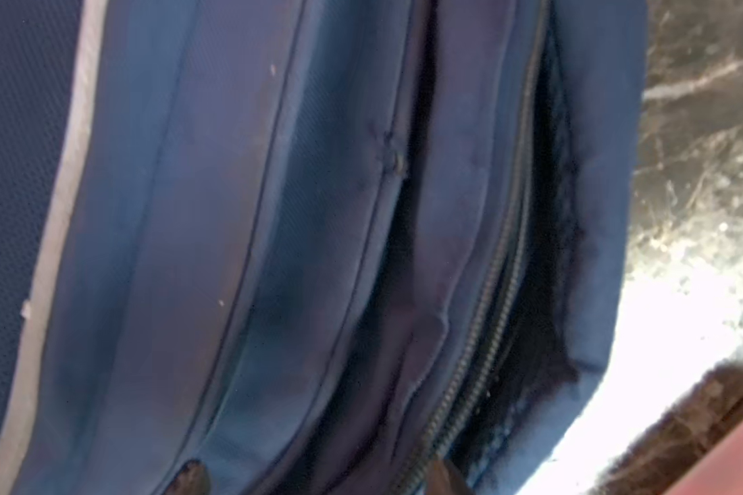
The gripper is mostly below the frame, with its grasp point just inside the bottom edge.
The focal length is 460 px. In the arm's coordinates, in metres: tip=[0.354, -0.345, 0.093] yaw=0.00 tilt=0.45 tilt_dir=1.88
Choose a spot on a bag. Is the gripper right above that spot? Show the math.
Bag: pixel (165, 174)
Going straight down, the gripper lands at: (327, 413)
Gap right in the picture ≈ -0.039 m
Gap up in the picture ≈ 0.062 m
Picture right, in the arm's axes = (cos(yaw), sin(yaw)) = (cos(0.00), sin(0.00)) = (1.000, 0.000)
Picture up, in the arm's axes = (-sin(yaw), cos(yaw)) = (0.000, 1.000)
Move = gap right × picture right + gap up × picture up = -0.039 × (1.000, 0.000) + 0.062 × (0.000, 1.000) = (-0.039, 0.062) m
New position = tip + move = (0.354, -0.345) + (-0.039, 0.062) = (0.315, -0.283) m
Distance to move = √((-0.039)² + 0.062²) = 0.073 m
Lined up (within 0.02 m)? 0.073 ≥ 0.02, so no
